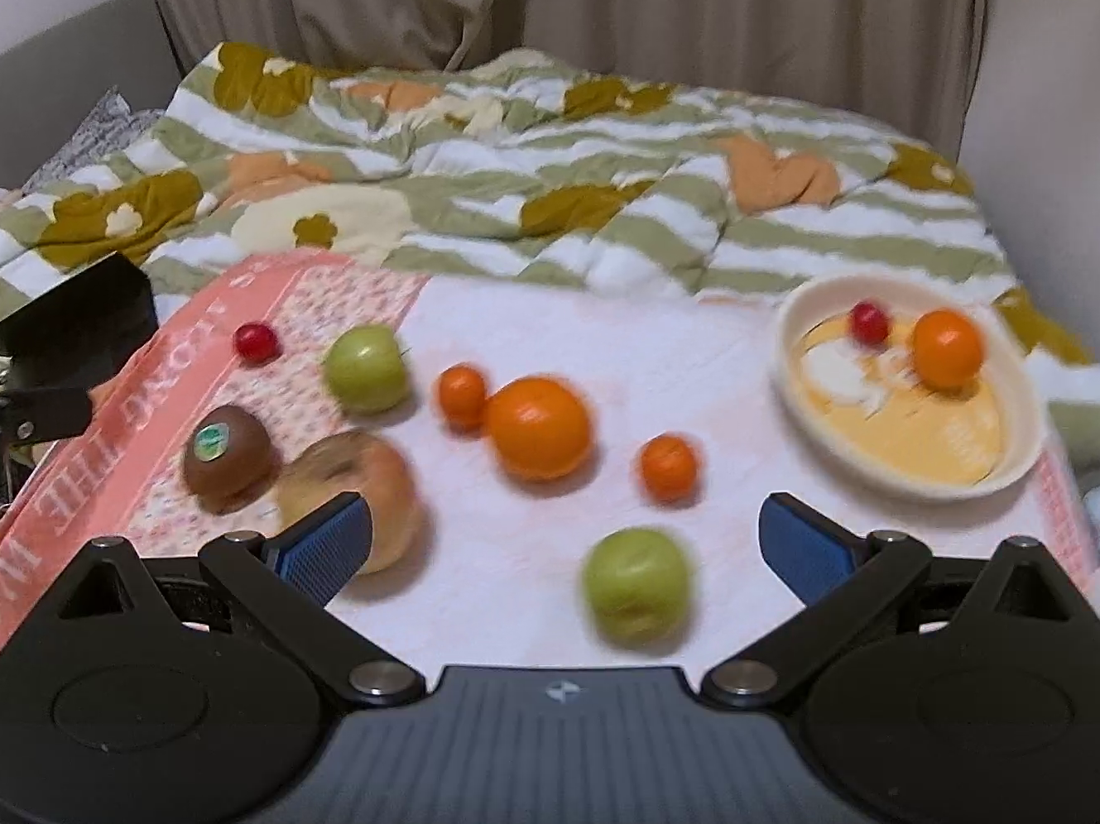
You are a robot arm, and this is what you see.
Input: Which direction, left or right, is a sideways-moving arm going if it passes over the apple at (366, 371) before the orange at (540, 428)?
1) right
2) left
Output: 1)
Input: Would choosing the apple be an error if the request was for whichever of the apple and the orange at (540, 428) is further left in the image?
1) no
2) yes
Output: 1)
